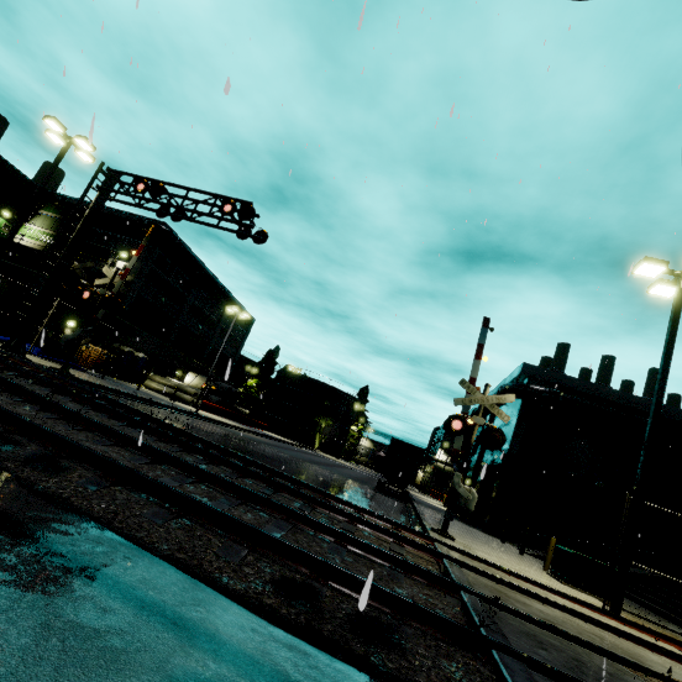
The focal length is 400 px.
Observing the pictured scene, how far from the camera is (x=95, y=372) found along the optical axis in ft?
103

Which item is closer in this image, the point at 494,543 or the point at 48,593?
the point at 48,593

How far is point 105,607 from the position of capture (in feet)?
8.16

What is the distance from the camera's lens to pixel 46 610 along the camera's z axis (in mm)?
2223

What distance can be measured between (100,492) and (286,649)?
9.28ft

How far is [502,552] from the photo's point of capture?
48.7 feet

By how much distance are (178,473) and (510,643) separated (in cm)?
546

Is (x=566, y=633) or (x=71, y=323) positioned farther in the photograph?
(x=71, y=323)

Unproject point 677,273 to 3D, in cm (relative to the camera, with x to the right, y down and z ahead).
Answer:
(1002, -195, 1236)

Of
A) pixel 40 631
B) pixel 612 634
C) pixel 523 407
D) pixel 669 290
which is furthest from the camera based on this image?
pixel 523 407

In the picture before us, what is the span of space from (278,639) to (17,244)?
145 ft

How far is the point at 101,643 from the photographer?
215 centimetres

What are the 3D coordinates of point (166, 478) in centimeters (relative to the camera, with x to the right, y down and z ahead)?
(-282, 223, 615)

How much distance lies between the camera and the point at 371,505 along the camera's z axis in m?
15.5

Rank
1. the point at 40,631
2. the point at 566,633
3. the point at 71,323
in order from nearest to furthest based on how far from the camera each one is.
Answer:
the point at 40,631
the point at 566,633
the point at 71,323

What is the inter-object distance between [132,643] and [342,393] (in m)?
74.2

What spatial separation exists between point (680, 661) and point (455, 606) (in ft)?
17.3

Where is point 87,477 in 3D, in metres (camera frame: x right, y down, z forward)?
(-3.08, 1.67, 4.59)

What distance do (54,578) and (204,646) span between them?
1129mm

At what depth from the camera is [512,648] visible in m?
3.85

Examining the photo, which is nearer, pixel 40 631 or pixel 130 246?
pixel 40 631

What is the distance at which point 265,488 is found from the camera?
8.55 metres

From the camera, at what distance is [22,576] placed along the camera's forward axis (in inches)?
96.4
